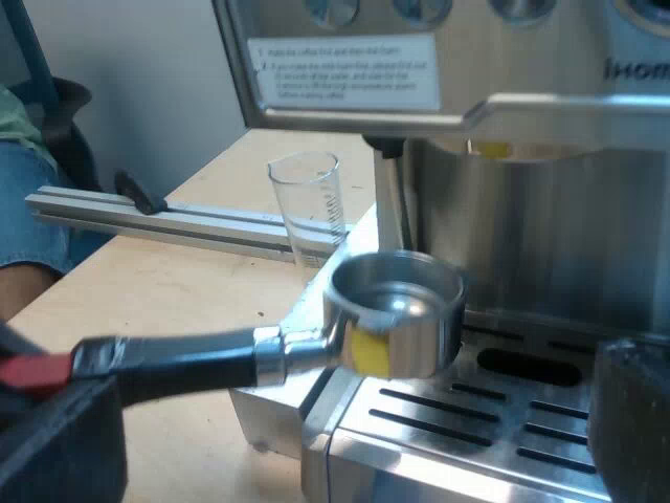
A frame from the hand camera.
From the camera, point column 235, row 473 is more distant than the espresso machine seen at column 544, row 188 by 62 millimetres.
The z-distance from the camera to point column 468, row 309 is 399 millimetres.
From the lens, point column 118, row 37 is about 1401 millimetres away.
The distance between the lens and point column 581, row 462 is 299 millimetres.
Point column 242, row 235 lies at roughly 587 millimetres from the camera.
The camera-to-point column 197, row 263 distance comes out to 599 millimetres.
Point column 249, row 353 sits 269 millimetres from the camera.
